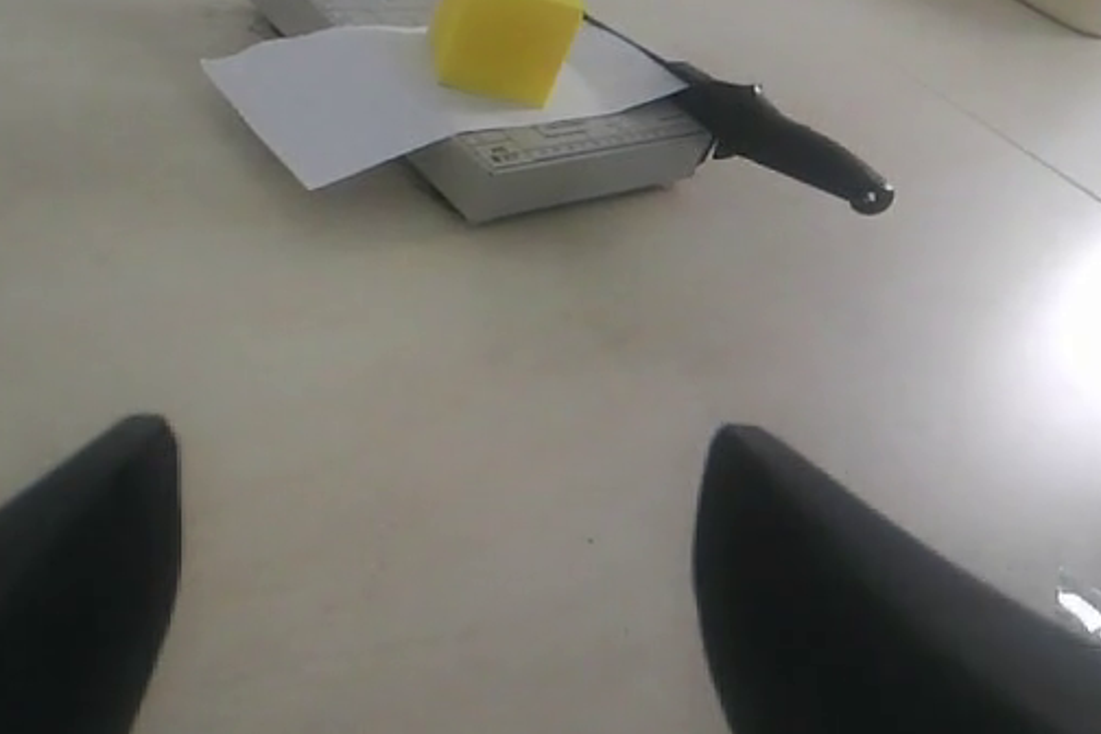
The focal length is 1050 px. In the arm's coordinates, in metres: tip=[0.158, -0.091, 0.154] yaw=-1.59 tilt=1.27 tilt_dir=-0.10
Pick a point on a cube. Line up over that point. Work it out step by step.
Cube: pixel (507, 20)
Where the gripper would land: below the picture
Error right in the picture ≈ 0.074 m
Error up in the picture ≈ 0.413 m
Picture right, in the arm's axes = (cos(yaw), sin(yaw)) = (cos(-1.59), sin(-1.59)) = (-0.019, -1.000)
Picture up, in the arm's axes = (-sin(yaw), cos(yaw)) = (1.000, -0.019)
Move = error right × picture right + error up × picture up = 0.074 × (-0.019, -1.000) + 0.413 × (1.000, -0.019) = (0.412, -0.082) m
New position = tip + move = (0.158, -0.091) + (0.412, -0.082) = (0.570, -0.173) m
Distance to move = √(0.412² + (-0.082)²) = 0.420 m
Lined up before moving (within 0.02 m)? 0.420 ≥ 0.02, so no
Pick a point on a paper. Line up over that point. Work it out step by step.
Paper: pixel (341, 101)
Where the gripper would land: below the picture
Error right in the picture ≈ 0.003 m
Error up in the picture ≈ 0.378 m
Picture right, in the arm's axes = (cos(yaw), sin(yaw)) = (cos(-1.59), sin(-1.59)) = (-0.019, -1.000)
Picture up, in the arm's axes = (-sin(yaw), cos(yaw)) = (1.000, -0.019)
Move = error right × picture right + error up × picture up = 0.003 × (-0.019, -1.000) + 0.378 × (1.000, -0.019) = (0.378, -0.010) m
New position = tip + move = (0.158, -0.091) + (0.378, -0.010) = (0.536, -0.101) m
Distance to move = √(0.378² + (-0.010)²) = 0.378 m
Lined up before moving (within 0.02 m)? 0.378 ≥ 0.02, so no
